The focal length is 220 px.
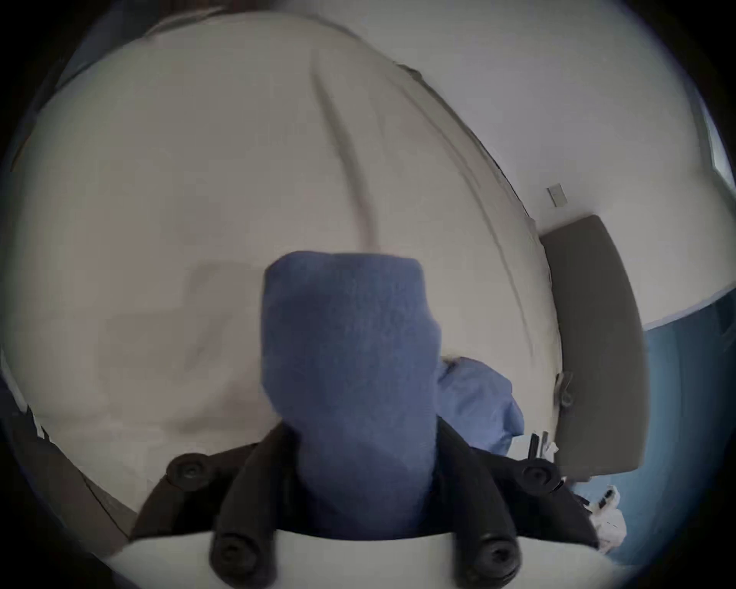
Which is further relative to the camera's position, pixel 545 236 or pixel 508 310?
pixel 545 236

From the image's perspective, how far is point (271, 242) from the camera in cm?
17.4

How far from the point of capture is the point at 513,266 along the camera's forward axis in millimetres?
531

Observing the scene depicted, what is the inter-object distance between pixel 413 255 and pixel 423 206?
10.7 cm

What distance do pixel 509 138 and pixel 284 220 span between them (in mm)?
1311

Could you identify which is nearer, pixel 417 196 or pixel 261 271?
pixel 261 271

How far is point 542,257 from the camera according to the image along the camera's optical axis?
97.3cm

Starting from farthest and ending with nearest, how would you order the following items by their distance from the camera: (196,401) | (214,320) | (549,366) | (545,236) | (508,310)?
(545,236)
(549,366)
(508,310)
(214,320)
(196,401)

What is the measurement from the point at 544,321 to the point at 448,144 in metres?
0.717

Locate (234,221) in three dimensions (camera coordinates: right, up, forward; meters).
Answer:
(-0.115, 0.064, 0.158)

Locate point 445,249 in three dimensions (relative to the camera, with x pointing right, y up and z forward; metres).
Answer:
(0.121, 0.073, 0.326)

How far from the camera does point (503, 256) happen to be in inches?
19.54

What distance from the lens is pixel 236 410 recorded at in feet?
0.407

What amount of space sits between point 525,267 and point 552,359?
17.03 inches

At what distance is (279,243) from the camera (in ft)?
0.585

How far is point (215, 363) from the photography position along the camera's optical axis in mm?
126

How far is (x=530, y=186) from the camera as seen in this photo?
983mm

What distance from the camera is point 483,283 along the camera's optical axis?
37.9cm

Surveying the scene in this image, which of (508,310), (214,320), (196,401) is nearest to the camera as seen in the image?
(196,401)

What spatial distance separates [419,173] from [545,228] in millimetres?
1435

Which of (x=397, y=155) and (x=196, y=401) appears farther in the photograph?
(x=397, y=155)

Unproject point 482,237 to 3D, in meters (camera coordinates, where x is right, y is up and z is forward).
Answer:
(0.258, 0.131, 0.438)

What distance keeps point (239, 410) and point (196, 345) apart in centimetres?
5.6
